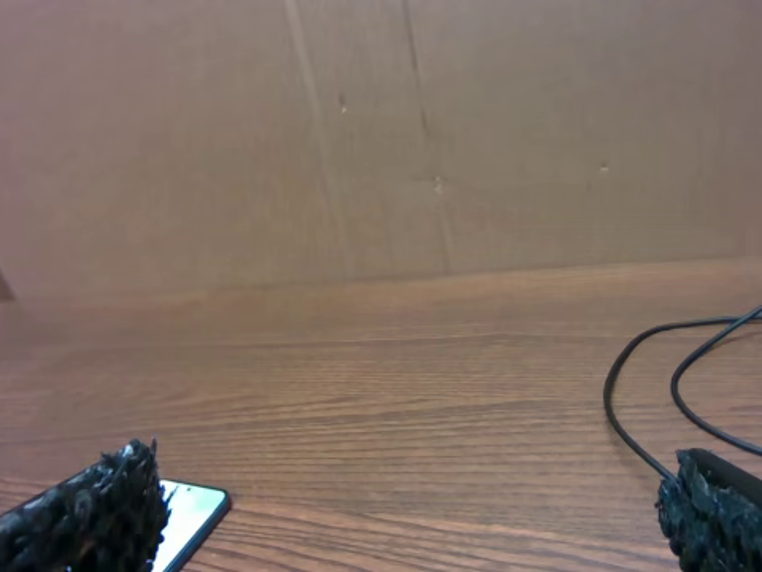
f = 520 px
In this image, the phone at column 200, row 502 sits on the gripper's left.
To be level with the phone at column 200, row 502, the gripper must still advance 190 mm.
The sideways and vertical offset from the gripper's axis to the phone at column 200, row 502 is 160 mm to the left and 218 mm down.
